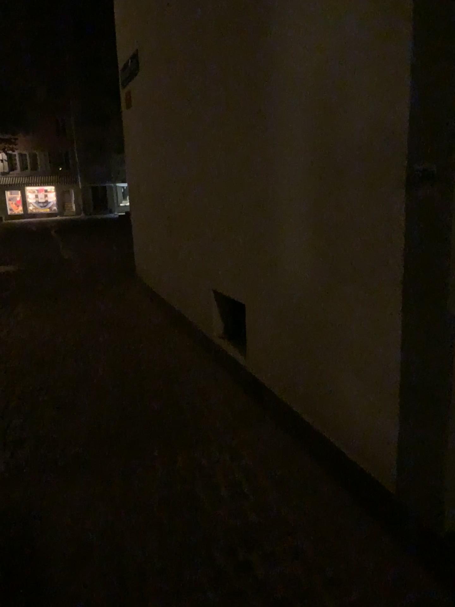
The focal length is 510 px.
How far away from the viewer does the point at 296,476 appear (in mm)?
2389

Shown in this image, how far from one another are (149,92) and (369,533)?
14.0ft

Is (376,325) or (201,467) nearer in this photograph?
(376,325)

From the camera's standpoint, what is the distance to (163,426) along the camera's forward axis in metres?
2.92

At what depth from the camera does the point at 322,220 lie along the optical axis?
88.1 inches

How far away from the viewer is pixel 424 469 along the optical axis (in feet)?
5.88

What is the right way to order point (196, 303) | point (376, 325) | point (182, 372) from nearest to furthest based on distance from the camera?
1. point (376, 325)
2. point (182, 372)
3. point (196, 303)

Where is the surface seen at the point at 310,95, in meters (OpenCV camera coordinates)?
(0.37, -0.88, 2.20)

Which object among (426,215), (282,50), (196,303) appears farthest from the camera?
(196,303)

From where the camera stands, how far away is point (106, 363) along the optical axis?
3.93m

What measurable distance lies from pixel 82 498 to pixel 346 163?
1858mm

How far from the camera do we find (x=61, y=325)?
4953mm

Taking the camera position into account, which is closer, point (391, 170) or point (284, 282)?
point (391, 170)

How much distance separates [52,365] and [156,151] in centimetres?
223

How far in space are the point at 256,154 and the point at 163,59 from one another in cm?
204

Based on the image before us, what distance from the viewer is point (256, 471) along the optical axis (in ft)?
8.00

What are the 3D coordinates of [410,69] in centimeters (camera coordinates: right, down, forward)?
(59, -73, 163)

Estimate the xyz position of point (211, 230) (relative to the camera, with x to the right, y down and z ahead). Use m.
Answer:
(-0.11, -0.48, 3.64)

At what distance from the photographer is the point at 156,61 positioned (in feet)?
14.7

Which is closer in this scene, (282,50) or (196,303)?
(282,50)

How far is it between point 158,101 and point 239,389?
9.02 ft

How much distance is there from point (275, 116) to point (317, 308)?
99 cm

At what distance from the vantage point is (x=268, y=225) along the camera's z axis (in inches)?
109
